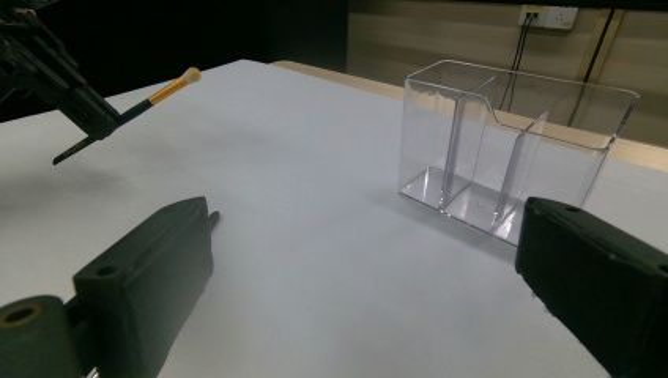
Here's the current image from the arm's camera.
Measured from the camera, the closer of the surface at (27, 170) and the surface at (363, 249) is the surface at (363, 249).
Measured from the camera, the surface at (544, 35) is 123.2cm away.
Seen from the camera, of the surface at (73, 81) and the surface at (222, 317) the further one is the surface at (73, 81).
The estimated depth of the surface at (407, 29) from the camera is 155.8cm.
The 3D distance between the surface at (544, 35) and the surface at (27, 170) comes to 149.4cm.
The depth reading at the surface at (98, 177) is 34.0cm.
